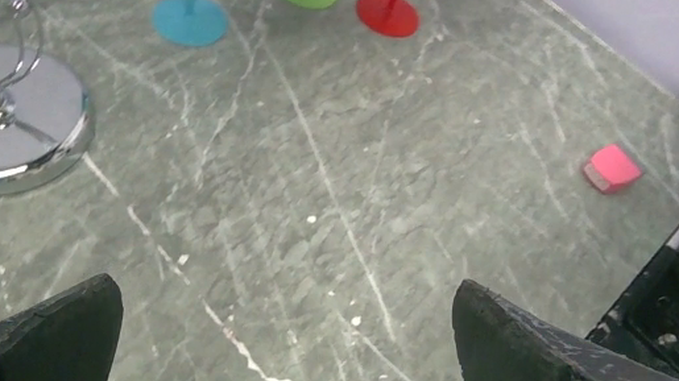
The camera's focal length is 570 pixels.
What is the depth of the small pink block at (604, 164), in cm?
54.4
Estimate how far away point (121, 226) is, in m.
0.444
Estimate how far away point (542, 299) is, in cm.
48.8
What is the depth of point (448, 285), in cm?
47.6
